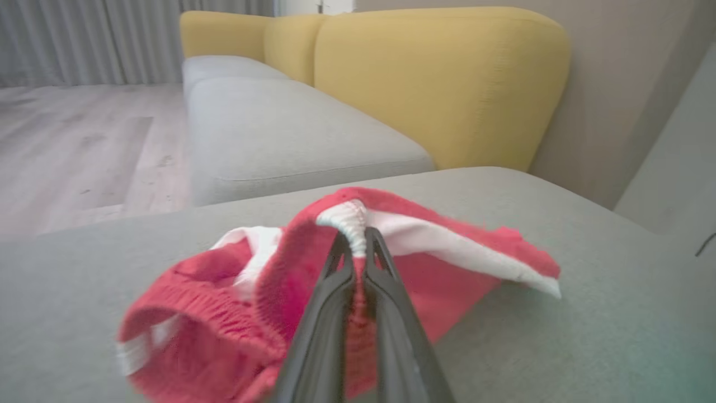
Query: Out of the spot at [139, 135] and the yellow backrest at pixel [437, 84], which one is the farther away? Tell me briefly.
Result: I'd go with the spot at [139, 135].
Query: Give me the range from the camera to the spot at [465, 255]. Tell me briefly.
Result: It's 13 cm away.
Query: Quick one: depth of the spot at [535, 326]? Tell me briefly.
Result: Close to 22 cm.
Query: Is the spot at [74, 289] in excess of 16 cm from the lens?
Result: Yes.
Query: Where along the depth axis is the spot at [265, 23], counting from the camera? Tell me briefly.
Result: The depth is 224 cm.
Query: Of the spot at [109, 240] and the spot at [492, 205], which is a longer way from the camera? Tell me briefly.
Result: The spot at [492, 205] is further away.
